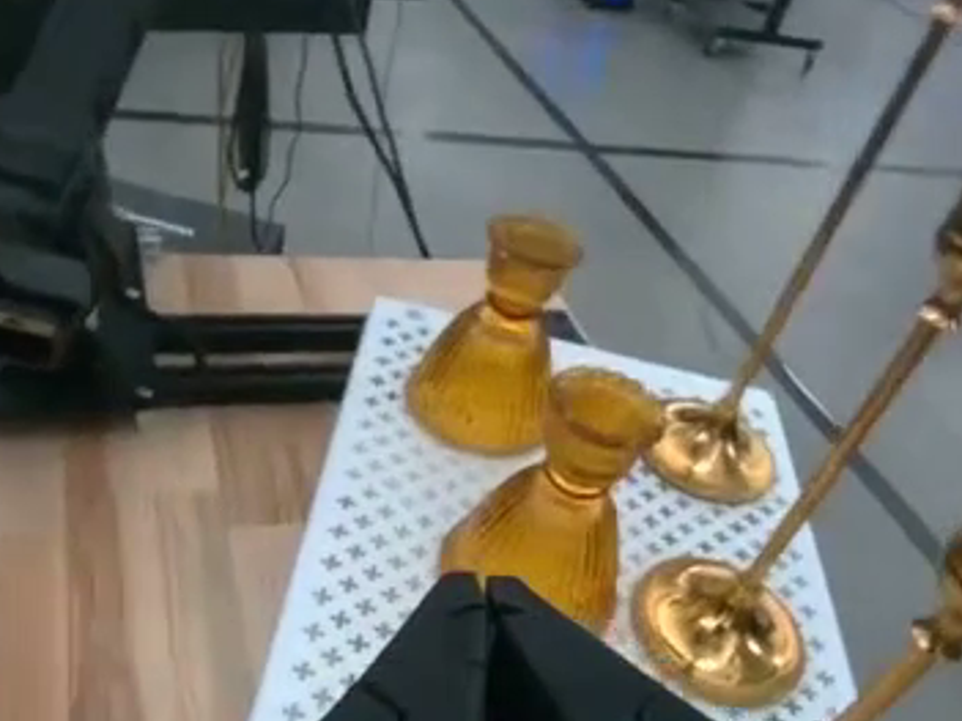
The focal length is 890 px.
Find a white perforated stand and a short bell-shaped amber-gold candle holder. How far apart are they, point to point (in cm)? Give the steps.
White perforated stand: pixel (401, 483), depth ≈ 36.8 cm
Short bell-shaped amber-gold candle holder: pixel (481, 382), depth ≈ 38.6 cm
Gap in the image plane ≈ 5.6 cm
Depth gap = 38.6 - 36.8 = 1.8 cm
Total distance = √(gap in the image plane² + depth gap²) = √(5.6² + 1.8²) = 5.9 cm
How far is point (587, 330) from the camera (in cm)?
240.7
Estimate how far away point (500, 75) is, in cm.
364.2
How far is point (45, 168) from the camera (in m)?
0.43
